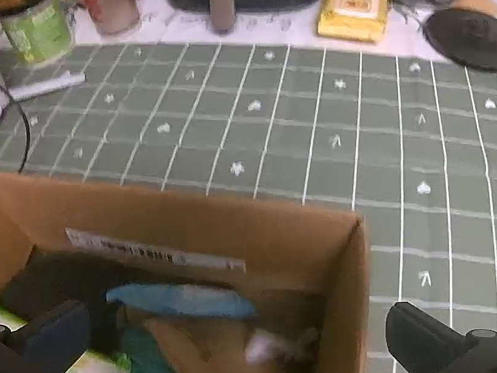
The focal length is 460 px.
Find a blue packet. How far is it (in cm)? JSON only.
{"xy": [166, 300], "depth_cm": 27.1}
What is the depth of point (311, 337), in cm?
28.1
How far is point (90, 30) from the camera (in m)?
0.685
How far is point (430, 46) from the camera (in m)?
0.569
